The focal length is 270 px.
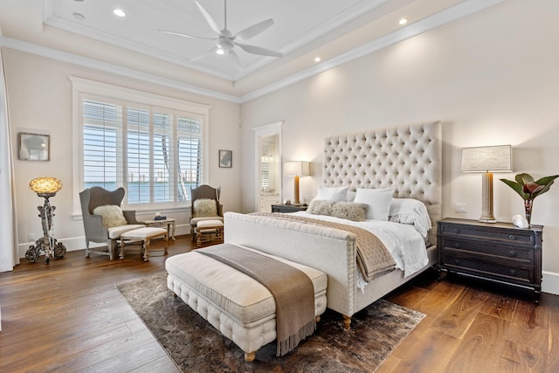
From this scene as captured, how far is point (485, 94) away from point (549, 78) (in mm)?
555

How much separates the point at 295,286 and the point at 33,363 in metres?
1.83

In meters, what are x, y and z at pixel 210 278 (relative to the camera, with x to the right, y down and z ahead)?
(-0.55, 0.72, 2.13)

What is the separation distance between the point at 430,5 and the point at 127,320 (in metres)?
4.77

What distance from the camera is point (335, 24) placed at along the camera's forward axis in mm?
4004

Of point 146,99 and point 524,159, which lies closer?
point 524,159

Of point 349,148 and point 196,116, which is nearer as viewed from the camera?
point 349,148

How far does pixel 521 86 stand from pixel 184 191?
229 inches

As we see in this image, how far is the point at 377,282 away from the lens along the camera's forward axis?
8.09 ft

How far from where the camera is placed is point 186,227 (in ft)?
19.9

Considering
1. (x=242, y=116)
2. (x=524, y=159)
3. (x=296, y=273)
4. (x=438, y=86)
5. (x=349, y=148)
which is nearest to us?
(x=296, y=273)

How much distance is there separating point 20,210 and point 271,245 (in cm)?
423

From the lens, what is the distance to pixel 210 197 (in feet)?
19.7

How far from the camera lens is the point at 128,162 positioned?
525 centimetres

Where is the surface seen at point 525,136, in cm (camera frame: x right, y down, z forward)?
(275, -56, 302)

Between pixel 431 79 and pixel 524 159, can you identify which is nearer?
pixel 524 159

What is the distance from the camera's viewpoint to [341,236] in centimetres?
217

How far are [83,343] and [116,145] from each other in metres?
3.99

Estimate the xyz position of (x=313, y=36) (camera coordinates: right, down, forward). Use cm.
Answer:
(54, -241, 433)

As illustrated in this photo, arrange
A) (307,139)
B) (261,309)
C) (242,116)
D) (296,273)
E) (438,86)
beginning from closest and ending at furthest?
1. (261,309)
2. (296,273)
3. (438,86)
4. (307,139)
5. (242,116)

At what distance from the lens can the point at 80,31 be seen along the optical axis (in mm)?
4141

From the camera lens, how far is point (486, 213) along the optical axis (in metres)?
3.10

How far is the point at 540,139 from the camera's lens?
2932mm
